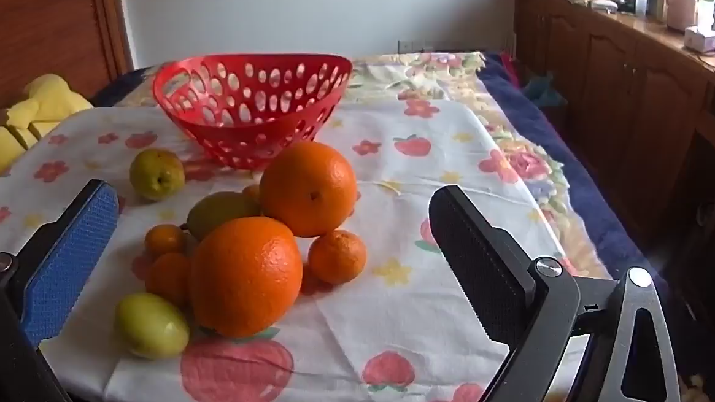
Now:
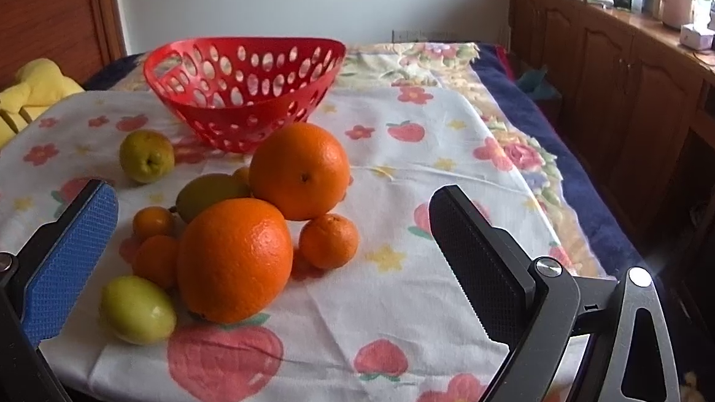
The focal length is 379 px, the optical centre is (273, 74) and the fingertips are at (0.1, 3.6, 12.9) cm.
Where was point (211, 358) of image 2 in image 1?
[223, 371]
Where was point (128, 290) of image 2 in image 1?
[141, 306]
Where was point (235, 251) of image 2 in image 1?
[246, 269]
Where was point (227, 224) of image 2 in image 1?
[238, 243]
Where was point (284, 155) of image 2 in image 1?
[293, 174]
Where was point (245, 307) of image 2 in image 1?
[256, 322]
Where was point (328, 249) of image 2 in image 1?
[336, 264]
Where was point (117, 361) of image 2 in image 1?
[131, 375]
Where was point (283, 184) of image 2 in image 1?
[293, 202]
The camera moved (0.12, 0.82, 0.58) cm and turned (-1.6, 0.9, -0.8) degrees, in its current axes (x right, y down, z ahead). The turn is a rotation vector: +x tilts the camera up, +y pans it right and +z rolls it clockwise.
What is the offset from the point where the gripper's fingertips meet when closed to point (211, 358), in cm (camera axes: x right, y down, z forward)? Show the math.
In image 1: (223, 371)
Lens distortion: too large to triangulate
Depth by eye: about 19.7 cm
Right of the camera: about -4.1 cm
Down from the camera: about 18.9 cm
From the fingertips = (right, down, depth) - fingertips = (-4.1, 18.9, 19.7) - (0.1, 3.6, 12.9) = (-4.2, 15.3, 6.8) cm
Between the fingers? no
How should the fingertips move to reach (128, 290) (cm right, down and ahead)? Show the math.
In image 1: (141, 306)
Lens distortion: too large to triangulate
Depth by eye: about 20.6 cm
Right of the camera: about -9.5 cm
Down from the camera: about 14.2 cm
From the fingertips = (right, down, depth) - fingertips = (-9.5, 14.2, 20.6) - (0.1, 3.6, 12.9) = (-9.6, 10.6, 7.7) cm
Between the fingers? no
